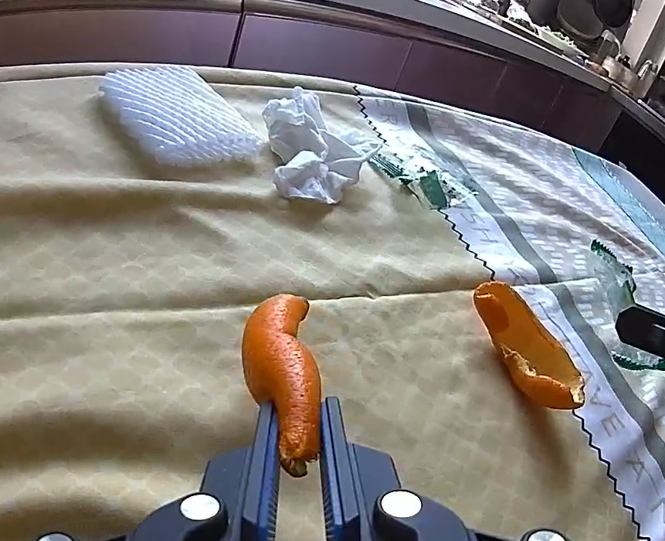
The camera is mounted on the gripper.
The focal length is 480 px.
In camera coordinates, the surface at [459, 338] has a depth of 0.237 meters.
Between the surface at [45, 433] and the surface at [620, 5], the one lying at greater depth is the surface at [620, 5].
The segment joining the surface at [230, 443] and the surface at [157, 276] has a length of 0.083 meters.
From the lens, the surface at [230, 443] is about 0.153 meters away.
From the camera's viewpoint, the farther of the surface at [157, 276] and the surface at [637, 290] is the surface at [637, 290].
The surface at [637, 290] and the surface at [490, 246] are 0.175 meters apart.
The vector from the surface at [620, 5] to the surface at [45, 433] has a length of 2.399 meters.
